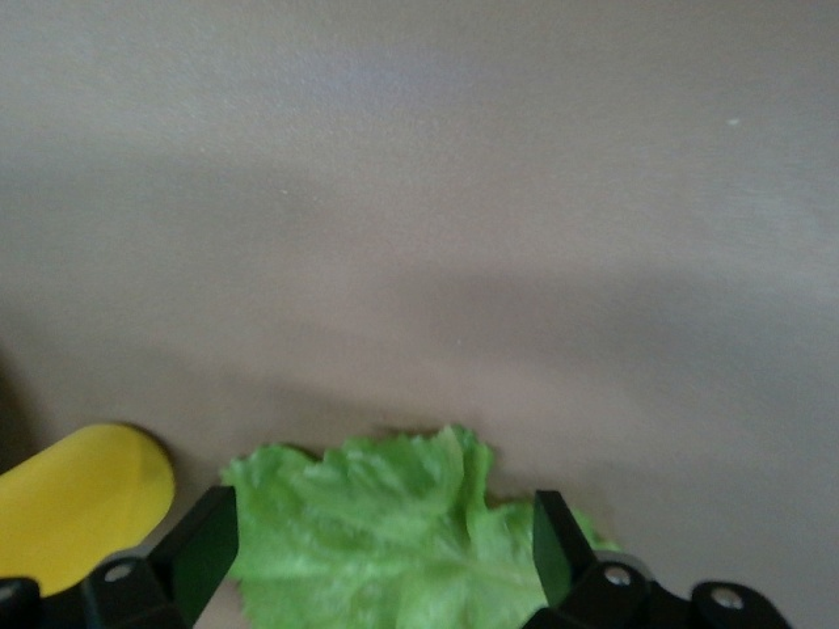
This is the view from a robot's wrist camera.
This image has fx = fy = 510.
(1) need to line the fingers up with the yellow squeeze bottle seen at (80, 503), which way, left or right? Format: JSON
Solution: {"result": "left"}
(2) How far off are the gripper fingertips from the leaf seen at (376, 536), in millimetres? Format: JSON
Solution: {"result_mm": 28}
